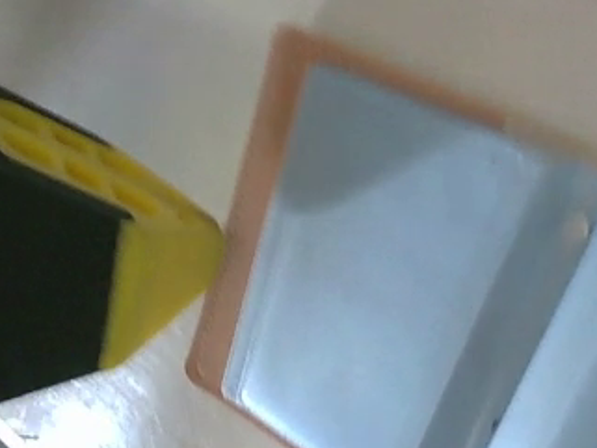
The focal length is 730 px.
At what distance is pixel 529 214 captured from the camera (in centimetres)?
14.3

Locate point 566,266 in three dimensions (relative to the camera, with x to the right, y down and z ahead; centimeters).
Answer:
(5.2, 0.8, 14.1)

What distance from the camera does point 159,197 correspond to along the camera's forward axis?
168mm

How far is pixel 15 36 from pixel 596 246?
18.9 cm

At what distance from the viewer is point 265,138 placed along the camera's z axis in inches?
7.31

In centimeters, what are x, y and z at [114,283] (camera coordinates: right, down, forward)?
(-3.7, 1.2, 14.7)

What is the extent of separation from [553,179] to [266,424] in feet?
0.352

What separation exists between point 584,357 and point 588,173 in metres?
0.036

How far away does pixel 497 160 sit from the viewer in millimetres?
144

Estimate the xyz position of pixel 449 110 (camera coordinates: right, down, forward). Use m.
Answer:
(0.032, -0.024, 0.155)

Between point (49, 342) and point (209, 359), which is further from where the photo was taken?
point (209, 359)

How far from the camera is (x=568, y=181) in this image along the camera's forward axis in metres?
0.138

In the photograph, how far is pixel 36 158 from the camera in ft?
0.495

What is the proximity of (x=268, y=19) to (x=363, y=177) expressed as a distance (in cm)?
4.9

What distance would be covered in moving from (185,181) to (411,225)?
0.249ft

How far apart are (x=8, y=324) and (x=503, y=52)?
112 mm

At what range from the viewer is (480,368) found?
15.5 centimetres

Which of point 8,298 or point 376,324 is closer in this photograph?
point 8,298

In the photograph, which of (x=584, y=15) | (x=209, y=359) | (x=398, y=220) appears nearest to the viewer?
(x=584, y=15)

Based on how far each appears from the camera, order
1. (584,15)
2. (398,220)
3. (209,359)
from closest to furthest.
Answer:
(584,15), (398,220), (209,359)

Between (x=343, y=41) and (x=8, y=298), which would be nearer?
(x=8, y=298)

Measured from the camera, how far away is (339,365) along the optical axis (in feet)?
0.580

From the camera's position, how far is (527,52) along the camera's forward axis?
14.6 cm
